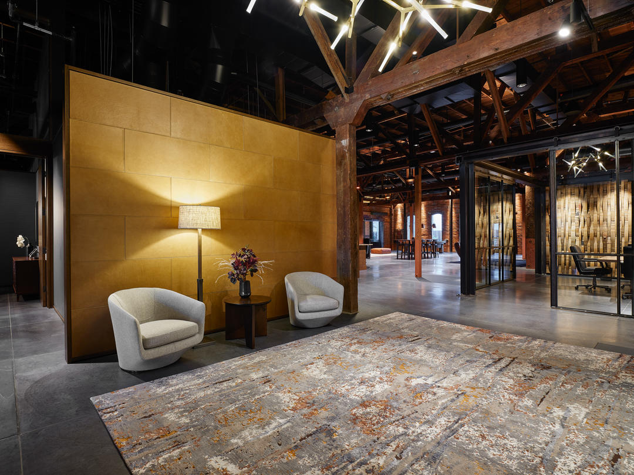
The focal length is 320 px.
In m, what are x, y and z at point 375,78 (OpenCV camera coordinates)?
(0.91, -2.44, 4.87)

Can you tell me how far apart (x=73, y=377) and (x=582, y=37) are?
6129mm

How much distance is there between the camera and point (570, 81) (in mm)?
6824

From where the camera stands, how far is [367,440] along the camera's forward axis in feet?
6.55

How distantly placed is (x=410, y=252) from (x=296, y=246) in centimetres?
1315

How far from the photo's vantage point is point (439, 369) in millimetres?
3064

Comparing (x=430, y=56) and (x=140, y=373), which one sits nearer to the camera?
(x=140, y=373)

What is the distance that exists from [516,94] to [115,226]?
334 inches

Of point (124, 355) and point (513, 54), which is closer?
point (124, 355)

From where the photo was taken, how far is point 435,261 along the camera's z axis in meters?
16.2

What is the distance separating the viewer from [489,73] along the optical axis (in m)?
5.59

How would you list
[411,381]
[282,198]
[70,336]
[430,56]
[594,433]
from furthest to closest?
[282,198] > [430,56] > [70,336] > [411,381] > [594,433]

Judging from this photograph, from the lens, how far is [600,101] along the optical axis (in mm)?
7426

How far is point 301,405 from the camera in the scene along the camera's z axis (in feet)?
7.98

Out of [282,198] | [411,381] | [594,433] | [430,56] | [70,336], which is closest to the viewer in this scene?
[594,433]

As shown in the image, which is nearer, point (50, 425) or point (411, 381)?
point (50, 425)

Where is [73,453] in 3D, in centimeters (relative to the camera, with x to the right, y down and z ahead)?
(-148, 132, 193)

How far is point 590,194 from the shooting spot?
9.30 metres

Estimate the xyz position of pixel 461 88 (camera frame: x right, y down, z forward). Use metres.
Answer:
(2.72, -2.80, 5.94)

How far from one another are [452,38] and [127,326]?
599cm

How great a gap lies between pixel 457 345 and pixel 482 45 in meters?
3.61

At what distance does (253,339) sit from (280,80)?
5001mm

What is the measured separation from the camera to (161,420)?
224 cm
